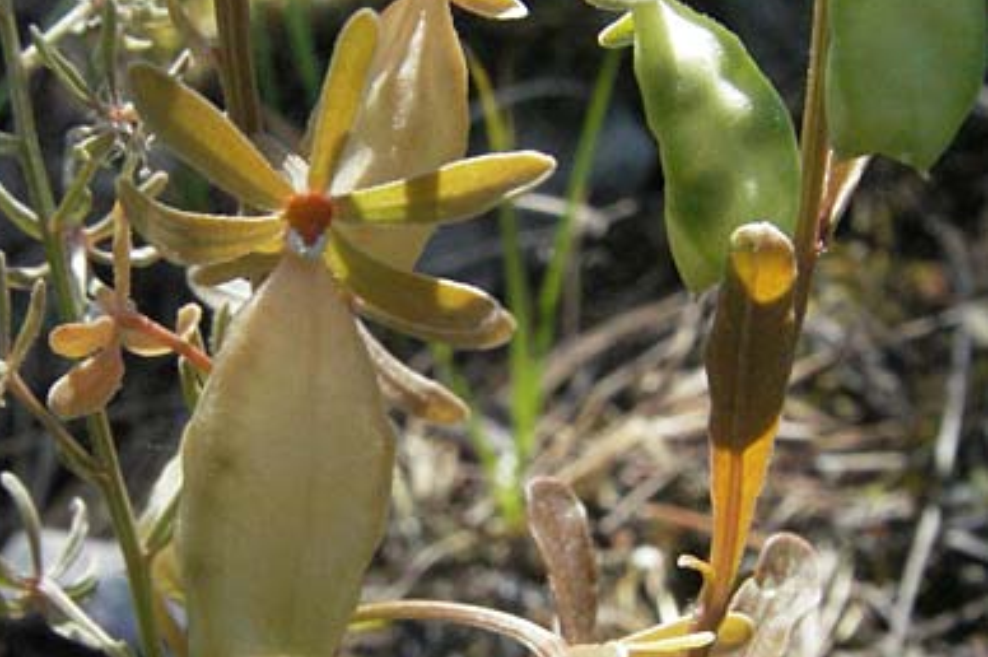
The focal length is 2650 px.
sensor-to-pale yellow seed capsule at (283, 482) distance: 8.8 centimetres.
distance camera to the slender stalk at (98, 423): 10.2 centimetres.
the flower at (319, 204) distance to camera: 8.9 centimetres.
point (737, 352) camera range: 9.5 centimetres.
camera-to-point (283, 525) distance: 8.8 centimetres.
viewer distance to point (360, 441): 8.8 centimetres.
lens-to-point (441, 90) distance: 9.5 centimetres.
